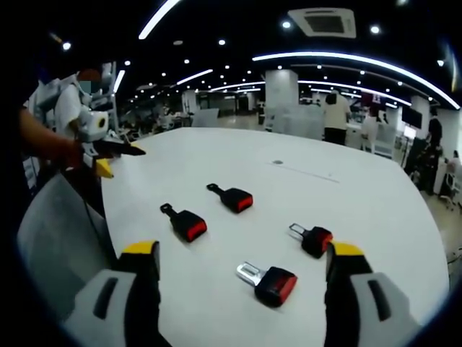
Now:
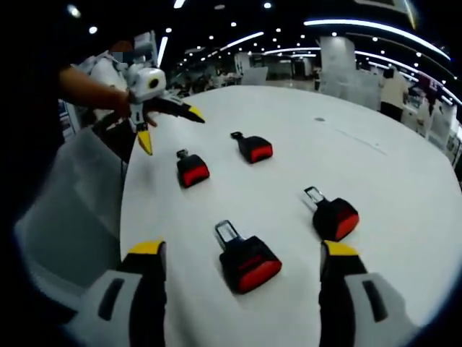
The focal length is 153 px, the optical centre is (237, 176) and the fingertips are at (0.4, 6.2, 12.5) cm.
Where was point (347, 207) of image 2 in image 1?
[322, 231]
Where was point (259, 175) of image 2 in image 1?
[247, 222]
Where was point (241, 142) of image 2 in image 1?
[222, 195]
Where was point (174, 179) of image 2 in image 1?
[171, 235]
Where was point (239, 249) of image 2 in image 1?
[266, 276]
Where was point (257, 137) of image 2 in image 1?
[236, 189]
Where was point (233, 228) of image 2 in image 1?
[253, 266]
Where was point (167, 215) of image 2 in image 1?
[183, 270]
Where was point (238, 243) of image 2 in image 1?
[264, 274]
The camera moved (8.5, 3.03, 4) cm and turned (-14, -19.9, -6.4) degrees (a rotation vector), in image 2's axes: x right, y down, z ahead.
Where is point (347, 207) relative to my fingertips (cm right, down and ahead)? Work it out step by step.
Match in image 1: (322, 231)
Lens distortion: noticeable, but triangulation still works here
Without the rotation = (322, 231) rotated by (14, 19.9, 6.4) degrees = (394, 215)
Shift in x = 394 − 347 = 47 px
Pixels from centre = 394 − 237 = 157 px
Depth = (focal length × move right − pixels from centre × move ahead) / shift = (153 × 8.5 − 157 × 4) / 47 = (1300.5 − 628) / 47 = 672.5 / 47 = 14.3 cm
Right of the camera ≈ 13.1 cm
Down from the camera ≈ 3.6 cm
Offset = (right, down, depth) − fingertips = (13.1, 3.6, 14.3) − (0.4, 6.2, 12.5) = (12.7, -2.6, 1.8) cm
Is that point where the fingertips would close? no
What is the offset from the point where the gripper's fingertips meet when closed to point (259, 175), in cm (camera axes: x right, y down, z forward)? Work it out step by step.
Match in image 1: (247, 222)
Lens distortion: small
Without the rotation = (247, 222) rotated by (14, 19.9, 6.4) degrees = (299, 189)
Shift in x = 299 − 259 = 40 px
Pixels from centre = 299 − 237 = 62 px
Depth = (focal length × move right − pixels from centre × move ahead) / shift = (153 × 8.5 − 62 × 4) / 40 = (1300.5 − 248) / 40 = 1052.5 / 40 = 26.3 cm
Right of the camera ≈ 3.9 cm
Down from the camera ≈ -0.3 cm
Offset = (right, down, depth) − fingertips = (3.9, -0.3, 26.3) − (0.4, 6.2, 12.5) = (3.5, -6.5, 13.8) cm
Is that point where the fingertips would close? no
